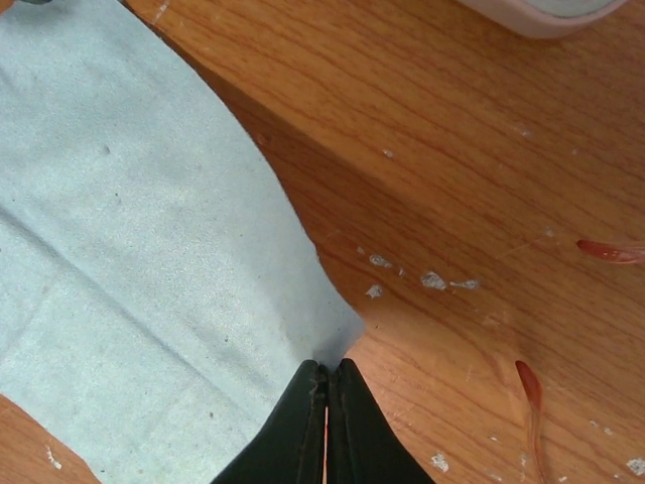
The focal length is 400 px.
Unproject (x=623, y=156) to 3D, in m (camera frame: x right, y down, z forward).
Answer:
(0.074, -0.021, 0.096)

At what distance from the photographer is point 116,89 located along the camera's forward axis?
11.0cm

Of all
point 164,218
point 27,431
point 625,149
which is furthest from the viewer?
point 27,431

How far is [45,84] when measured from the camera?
11.3 cm

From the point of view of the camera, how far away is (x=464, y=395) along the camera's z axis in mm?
116

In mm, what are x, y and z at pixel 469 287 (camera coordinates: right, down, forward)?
(41, 13, 109)

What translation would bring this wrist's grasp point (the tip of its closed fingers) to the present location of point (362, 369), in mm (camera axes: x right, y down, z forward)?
(11, 7, 24)

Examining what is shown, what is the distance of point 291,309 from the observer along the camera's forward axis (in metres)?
0.116

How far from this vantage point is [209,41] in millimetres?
105

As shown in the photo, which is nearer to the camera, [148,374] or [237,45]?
[237,45]

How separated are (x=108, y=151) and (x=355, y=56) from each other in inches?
2.97

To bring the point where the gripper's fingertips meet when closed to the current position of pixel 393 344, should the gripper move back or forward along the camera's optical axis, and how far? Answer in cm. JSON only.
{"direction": "forward", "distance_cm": 2.0}

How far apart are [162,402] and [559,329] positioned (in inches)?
4.95

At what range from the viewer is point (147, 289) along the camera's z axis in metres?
0.123

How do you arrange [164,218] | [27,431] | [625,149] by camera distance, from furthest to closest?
[27,431]
[164,218]
[625,149]

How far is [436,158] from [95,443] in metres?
0.151

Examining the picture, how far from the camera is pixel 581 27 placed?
8.2cm

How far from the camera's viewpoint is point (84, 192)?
0.390 feet

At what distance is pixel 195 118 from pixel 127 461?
0.402 ft

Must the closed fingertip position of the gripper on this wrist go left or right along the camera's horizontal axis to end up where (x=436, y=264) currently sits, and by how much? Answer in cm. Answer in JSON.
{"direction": "right", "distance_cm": 3.0}

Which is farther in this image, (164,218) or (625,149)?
(164,218)

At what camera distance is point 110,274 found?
0.407 feet

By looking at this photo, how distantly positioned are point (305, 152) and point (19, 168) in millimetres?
89

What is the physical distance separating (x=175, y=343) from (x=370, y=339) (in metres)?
0.062

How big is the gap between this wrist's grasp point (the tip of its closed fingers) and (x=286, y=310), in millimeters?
27

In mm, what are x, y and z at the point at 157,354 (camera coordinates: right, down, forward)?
(-54, 37, 128)
